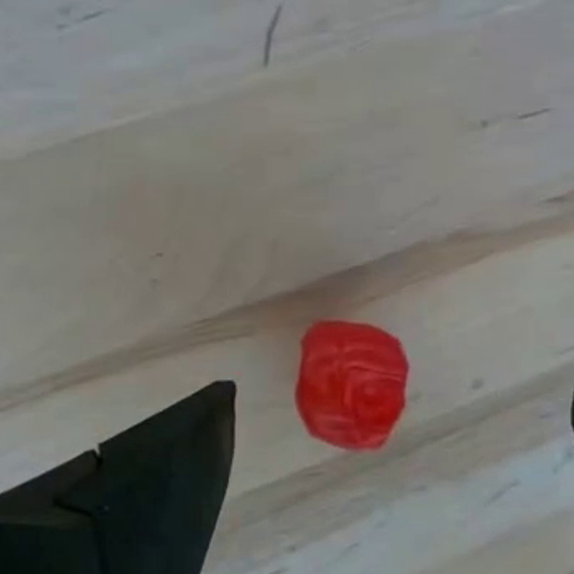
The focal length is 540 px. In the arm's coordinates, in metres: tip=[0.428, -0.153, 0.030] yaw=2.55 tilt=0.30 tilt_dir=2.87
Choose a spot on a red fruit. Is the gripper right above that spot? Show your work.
Red fruit: at (352, 385)
Going straight down, the gripper lands at: (390, 384)
Gap right in the image ≈ -0.009 m
Gap up in the image ≈ 0.000 m
Image right, in the arm's axes = (cos(yaw), sin(yaw)) = (cos(2.55), sin(2.55)) = (-0.830, 0.558)
Image up, in the arm's axes = (-sin(yaw), cos(yaw)) = (-0.558, -0.830)
Move = gap right × image right + gap up × image up = -0.009 × (-0.830, 0.558) + 0.000 × (-0.558, -0.830) = (0.007, -0.005) m
Target = tip + move = (0.428, -0.153) + (0.007, -0.005) = (0.435, -0.158) m
Distance to move = √(0.007² + (-0.005)²) = 0.009 m
Lined up (within 0.02 m)? 0.009 < 0.02, so yes
